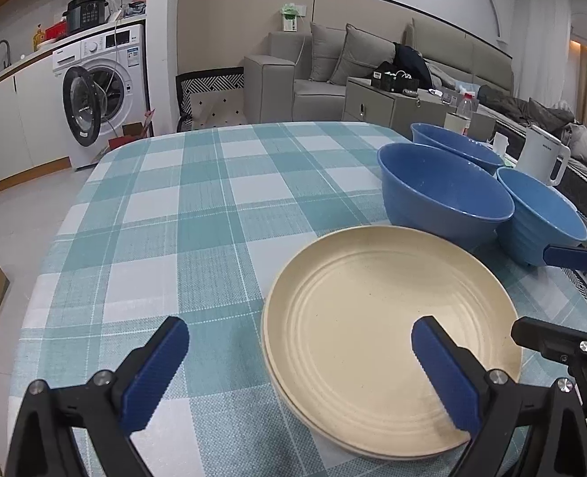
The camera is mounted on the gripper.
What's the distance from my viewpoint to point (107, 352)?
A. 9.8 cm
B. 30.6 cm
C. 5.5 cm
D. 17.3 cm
D

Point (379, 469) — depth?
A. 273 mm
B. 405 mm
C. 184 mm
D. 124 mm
D

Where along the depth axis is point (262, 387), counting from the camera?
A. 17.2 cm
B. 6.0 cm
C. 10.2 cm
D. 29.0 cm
A

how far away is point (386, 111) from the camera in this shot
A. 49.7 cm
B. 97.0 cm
B

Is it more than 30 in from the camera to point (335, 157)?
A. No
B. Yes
A

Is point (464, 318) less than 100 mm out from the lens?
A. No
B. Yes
A

